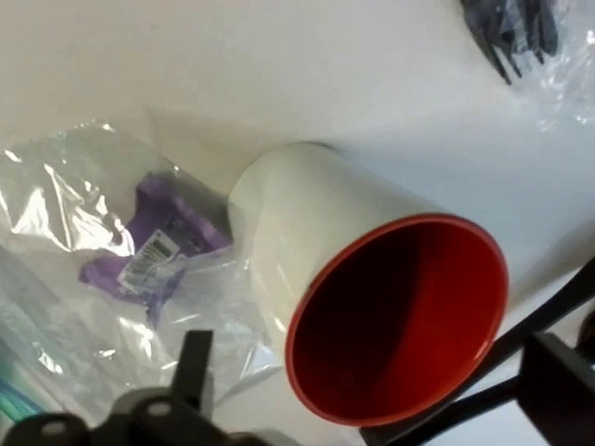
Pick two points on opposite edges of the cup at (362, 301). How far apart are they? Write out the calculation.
True size ~ 11.4 cm
Opposite edges: (234, 235), (478, 362)
Size in pixels = sqrt((478 - 234)**2 + (362 - 235)**2) = 275 px
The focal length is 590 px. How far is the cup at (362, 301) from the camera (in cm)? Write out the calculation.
Depth = focal length * true size / size in pixels = 590 * 11.4 / 275 = 24.5 cm
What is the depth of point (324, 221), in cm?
20.2
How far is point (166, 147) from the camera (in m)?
0.260
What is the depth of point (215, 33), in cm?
24.3
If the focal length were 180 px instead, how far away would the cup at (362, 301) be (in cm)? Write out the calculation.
Depth = focal length * true size / size in pixels = 180 * 11.4 / 275 = 7.5 cm
